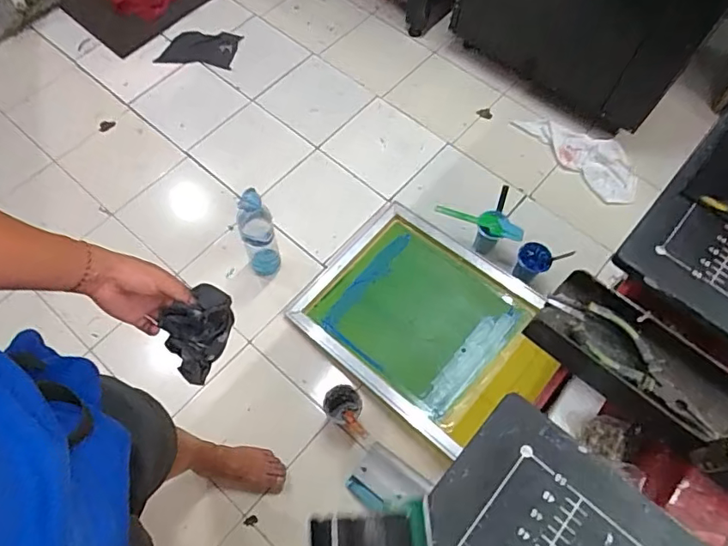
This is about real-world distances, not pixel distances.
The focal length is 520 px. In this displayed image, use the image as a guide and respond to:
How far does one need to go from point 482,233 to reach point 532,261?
164mm

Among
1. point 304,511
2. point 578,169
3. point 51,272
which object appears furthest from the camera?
point 578,169

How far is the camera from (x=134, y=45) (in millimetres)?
2227

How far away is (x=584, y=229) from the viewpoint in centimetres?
170.8

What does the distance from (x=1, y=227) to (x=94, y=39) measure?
211.7cm

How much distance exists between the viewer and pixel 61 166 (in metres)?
1.820

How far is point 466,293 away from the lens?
1.492 metres

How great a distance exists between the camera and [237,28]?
2.196m

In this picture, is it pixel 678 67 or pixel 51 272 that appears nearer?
pixel 51 272

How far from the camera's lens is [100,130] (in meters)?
1.882

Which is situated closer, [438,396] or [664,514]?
[664,514]

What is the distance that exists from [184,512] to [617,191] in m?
1.600

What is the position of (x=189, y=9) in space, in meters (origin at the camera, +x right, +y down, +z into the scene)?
(-0.774, -1.164, 2.268)

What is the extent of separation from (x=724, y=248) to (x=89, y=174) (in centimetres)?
188.8

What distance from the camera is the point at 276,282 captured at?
5.149ft

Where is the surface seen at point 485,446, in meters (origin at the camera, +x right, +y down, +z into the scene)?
(0.114, 0.163, 0.491)

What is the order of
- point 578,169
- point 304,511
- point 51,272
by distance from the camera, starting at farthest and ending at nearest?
point 578,169 > point 304,511 > point 51,272

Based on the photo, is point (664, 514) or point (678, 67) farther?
point (678, 67)

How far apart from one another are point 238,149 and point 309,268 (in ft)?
1.952

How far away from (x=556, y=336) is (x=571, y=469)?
0.408ft

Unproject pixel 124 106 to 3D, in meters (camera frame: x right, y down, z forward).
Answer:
(-0.929, -0.643, 1.975)

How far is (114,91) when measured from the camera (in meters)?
2.000

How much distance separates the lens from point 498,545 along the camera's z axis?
45.8cm
